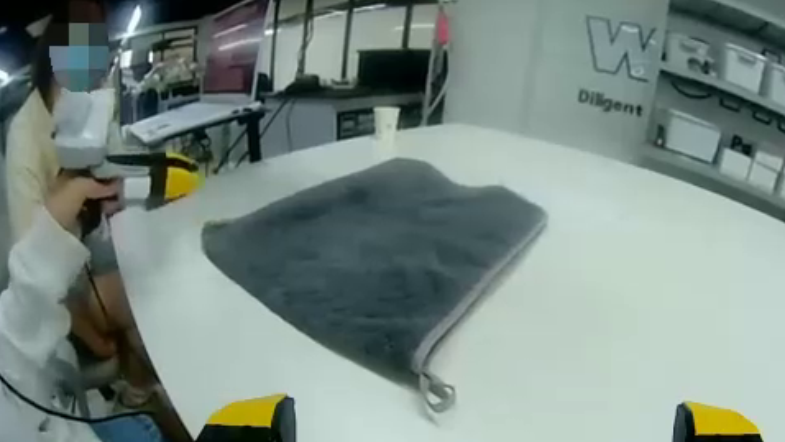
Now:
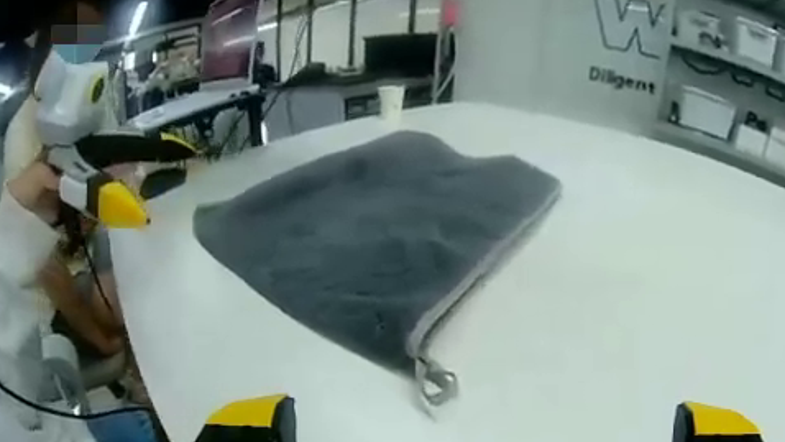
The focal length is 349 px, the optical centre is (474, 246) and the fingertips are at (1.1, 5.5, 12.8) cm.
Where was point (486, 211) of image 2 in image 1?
[478, 240]
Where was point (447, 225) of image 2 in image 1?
[443, 253]
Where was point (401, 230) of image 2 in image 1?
[402, 258]
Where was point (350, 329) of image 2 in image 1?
[359, 347]
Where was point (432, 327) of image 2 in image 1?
[433, 346]
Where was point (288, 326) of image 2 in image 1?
[298, 340]
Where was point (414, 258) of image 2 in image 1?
[414, 283]
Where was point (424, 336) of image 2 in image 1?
[426, 354]
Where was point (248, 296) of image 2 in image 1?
[259, 312]
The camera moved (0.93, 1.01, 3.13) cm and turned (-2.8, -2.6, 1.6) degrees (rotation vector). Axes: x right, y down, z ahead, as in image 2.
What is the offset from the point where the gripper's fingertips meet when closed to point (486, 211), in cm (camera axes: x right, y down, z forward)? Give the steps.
Match in image 1: (478, 240)
Lens distortion: small
Without the rotation = (478, 240) rotated by (2.8, 2.6, -1.6) degrees = (493, 223)
Disparity in y = 223 - 211 = 12 px
Pixels from centre = 223 - 246 = -23 px
Depth = (focal length · move down - pixels from centre · move ahead) / disparity = (349 · 1.01 - (-23) · 3.13) / 12 = (352.49 - (-71.99)) / 12 = 424.48 / 12 = 35.4 cm
Right of the camera = (x - centre x) · depth / focal length = (486 - 474) · 35.4 / 349 = 1.2 cm
Down from the camera = (y - centre y) · depth / focal length = (211 - 246) · 35.4 / 349 = -3.6 cm
Offset = (right, down, depth) - fingertips = (1.2, -3.6, 35.4) - (1.1, 5.5, 12.8) = (0.1, -9.1, 22.6) cm
Between the fingers? no
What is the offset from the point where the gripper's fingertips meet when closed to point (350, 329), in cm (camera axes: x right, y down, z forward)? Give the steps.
Match in image 1: (359, 347)
Lens distortion: small
Without the rotation = (359, 347) rotated by (2.8, 2.6, -1.6) degrees = (380, 330)
Disparity in x = 380 - 350 = 30 px
Pixels from centre = 380 - 474 = -94 px
Depth = (focal length · move right - pixels from centre · move ahead) / disparity = (349 · 0.93 - (-94) · 3.13) / 30 = (324.57 - (-294.22)) / 30 = 618.79 / 30 = 20.6 cm
Right of the camera ≈ -7.9 cm
Down from the camera ≈ 5.3 cm
Offset = (right, down, depth) - fingertips = (-7.9, 5.3, 20.6) - (1.1, 5.5, 12.8) = (-9.0, -0.2, 7.8) cm
Between the fingers? no
